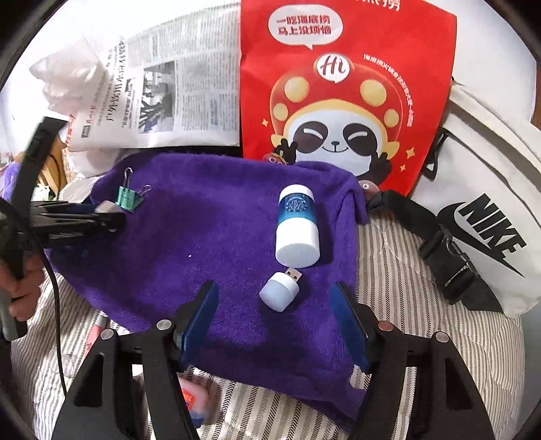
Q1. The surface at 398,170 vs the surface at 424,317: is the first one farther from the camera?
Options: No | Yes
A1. Yes

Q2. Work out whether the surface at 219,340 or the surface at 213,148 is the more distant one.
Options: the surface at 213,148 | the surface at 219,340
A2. the surface at 213,148

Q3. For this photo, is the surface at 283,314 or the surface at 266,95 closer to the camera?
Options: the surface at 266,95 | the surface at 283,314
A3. the surface at 283,314

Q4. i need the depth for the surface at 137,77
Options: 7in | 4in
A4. 7in

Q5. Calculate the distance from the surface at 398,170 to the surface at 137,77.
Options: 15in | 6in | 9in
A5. 15in

